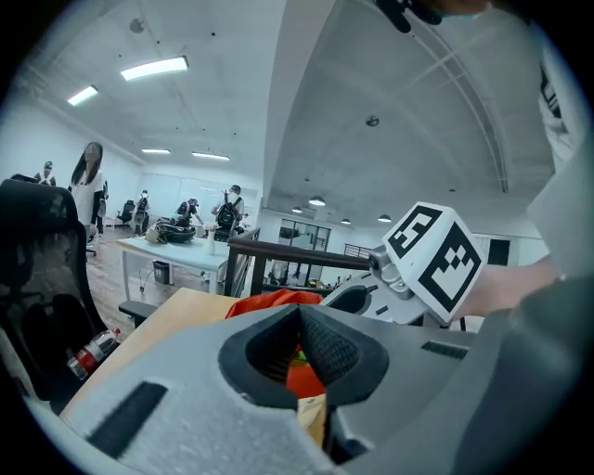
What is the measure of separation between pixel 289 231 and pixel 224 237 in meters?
5.230

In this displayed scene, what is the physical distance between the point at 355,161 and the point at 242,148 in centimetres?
358.6

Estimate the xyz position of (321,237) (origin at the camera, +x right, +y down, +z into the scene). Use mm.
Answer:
(1361, 99, 7543)

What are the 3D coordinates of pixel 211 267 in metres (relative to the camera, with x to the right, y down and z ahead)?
(-0.614, 0.234, 0.903)

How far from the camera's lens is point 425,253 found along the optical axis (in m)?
0.076

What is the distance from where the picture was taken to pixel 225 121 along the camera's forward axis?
288.1 cm

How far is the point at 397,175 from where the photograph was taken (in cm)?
344.5

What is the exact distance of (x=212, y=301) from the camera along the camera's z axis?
0.498 metres

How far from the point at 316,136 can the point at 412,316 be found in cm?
372.4

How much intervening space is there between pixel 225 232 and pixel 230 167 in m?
3.490

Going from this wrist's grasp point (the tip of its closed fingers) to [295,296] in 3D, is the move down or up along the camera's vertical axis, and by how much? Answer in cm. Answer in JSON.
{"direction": "down", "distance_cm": 5.4}

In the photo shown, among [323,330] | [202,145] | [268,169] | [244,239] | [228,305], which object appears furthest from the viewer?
[202,145]

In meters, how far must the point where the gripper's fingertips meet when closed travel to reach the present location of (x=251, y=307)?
0.134

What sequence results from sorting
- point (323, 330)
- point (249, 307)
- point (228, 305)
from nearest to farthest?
point (323, 330) < point (249, 307) < point (228, 305)

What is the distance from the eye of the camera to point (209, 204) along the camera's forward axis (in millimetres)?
4510

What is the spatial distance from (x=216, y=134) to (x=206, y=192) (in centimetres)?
201.6

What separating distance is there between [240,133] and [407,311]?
481.1 centimetres

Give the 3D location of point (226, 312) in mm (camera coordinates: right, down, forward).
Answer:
(-268, 297, 467)

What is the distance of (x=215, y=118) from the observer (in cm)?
274.4

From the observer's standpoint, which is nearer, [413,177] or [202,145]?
[413,177]

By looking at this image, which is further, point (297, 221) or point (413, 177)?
point (297, 221)

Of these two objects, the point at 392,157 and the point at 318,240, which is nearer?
the point at 392,157

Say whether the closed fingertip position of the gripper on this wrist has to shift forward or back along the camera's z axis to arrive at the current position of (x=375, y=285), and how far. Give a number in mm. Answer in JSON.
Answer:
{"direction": "forward", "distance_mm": 31}

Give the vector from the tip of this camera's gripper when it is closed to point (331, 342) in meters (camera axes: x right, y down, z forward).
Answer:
(0.012, 0.006, -0.045)

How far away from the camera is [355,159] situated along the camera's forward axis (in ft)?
11.008

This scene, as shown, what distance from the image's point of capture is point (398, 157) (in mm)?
2763

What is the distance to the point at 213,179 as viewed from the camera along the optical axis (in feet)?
14.670
